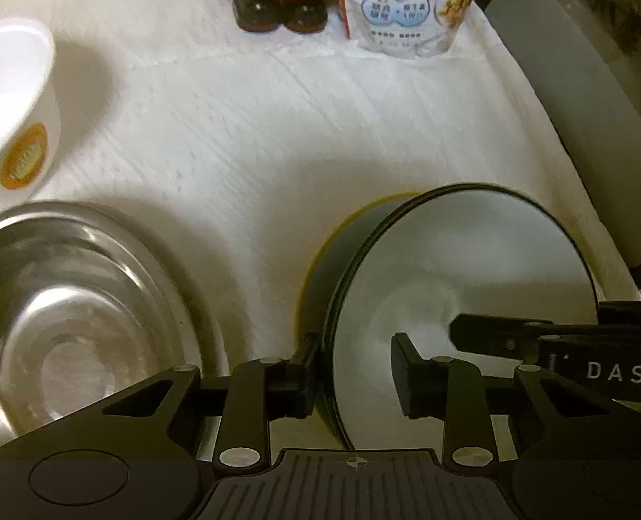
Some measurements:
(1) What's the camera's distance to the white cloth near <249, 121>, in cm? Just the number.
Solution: 27.8
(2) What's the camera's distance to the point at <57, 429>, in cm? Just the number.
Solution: 6.2
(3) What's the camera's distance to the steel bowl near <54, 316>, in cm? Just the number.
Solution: 19.6
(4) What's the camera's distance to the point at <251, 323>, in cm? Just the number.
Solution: 22.8
